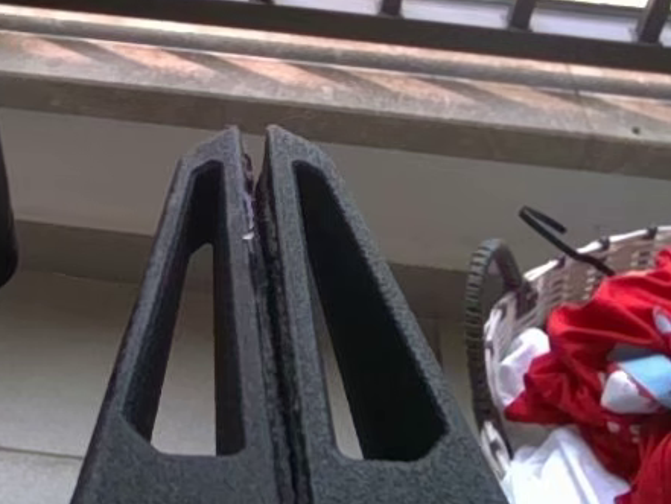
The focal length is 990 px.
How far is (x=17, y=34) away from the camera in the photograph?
3.123 feet

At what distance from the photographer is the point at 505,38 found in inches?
39.41

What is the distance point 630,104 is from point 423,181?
0.214 metres

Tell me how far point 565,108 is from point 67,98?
0.479 meters

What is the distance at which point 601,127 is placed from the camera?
0.995m

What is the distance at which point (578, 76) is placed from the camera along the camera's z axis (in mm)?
1031

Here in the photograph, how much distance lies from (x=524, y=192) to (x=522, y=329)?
0.985 feet

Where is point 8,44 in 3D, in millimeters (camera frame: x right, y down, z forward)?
(-323, -205, 941)

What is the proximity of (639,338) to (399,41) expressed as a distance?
474mm

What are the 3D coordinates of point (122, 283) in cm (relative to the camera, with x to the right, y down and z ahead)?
(-24.2, 3.5, 110.6)

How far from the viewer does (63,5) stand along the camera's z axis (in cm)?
95.8

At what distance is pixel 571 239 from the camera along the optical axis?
107.5cm

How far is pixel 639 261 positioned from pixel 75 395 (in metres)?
0.541

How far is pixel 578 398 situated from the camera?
2.059ft

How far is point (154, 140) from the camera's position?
0.971 m

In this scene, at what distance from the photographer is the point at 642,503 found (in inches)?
23.02

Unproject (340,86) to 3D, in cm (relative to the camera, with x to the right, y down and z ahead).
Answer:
(0.0, -16.2, 97.9)
